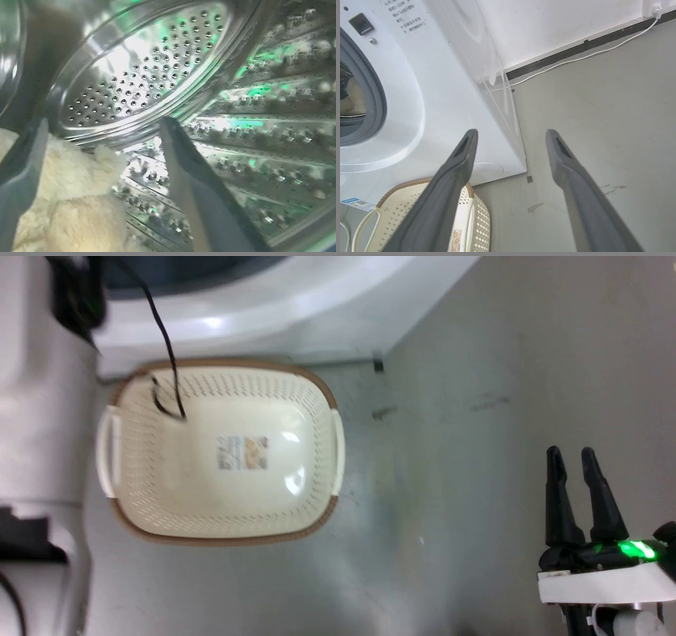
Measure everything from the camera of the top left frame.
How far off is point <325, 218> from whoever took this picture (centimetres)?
~18.1 cm

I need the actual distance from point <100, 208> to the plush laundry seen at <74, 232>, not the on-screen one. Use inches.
~1.2 in

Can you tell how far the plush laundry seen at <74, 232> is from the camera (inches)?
~8.4 in

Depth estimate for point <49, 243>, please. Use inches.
~7.7 in

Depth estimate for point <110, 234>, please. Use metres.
~0.233 m

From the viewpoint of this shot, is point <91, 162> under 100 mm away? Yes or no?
No

